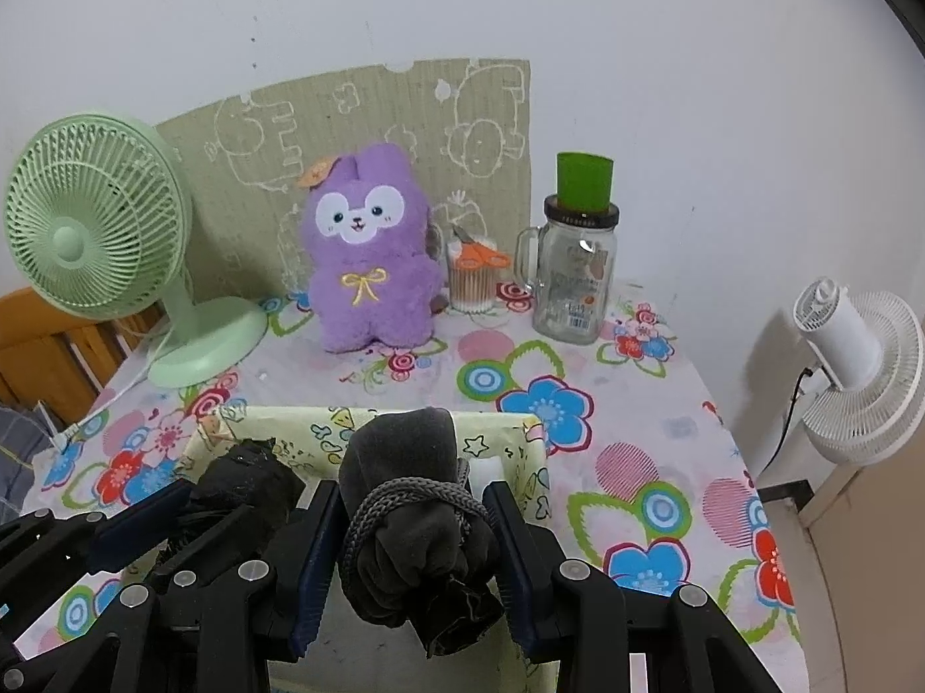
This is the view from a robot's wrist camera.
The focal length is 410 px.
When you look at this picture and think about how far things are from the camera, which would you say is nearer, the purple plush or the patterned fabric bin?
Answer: The patterned fabric bin
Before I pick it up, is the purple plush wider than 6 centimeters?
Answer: Yep
